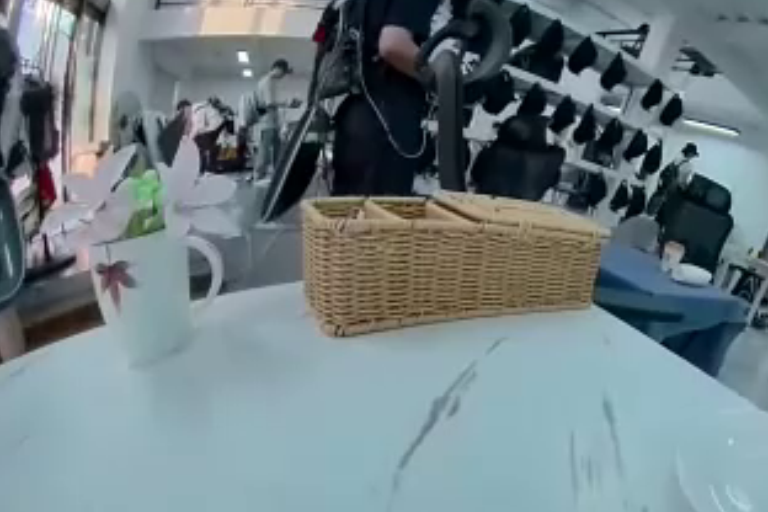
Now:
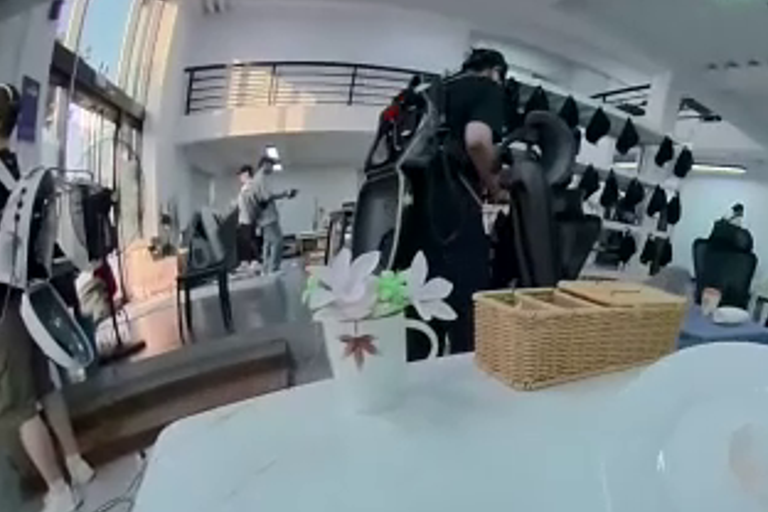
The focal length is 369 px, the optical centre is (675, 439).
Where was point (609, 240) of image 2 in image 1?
[580, 181]
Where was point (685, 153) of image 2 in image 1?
[675, 101]
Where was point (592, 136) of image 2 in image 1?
[575, 66]
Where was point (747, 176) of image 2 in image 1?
[738, 139]
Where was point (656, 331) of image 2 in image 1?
[557, 265]
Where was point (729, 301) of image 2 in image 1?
[695, 261]
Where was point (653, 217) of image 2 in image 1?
[631, 163]
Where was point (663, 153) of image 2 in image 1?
[651, 97]
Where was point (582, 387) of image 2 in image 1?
[420, 337]
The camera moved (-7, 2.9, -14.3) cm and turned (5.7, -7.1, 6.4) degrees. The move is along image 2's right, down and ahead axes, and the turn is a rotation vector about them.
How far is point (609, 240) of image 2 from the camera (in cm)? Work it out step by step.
In image 1: (580, 181)
Lens distortion: too large to triangulate
Depth by eye ≈ 302.5 cm
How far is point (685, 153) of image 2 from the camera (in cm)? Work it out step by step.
In image 1: (675, 101)
Lens distortion: too large to triangulate
Depth by eye ≈ 286.2 cm
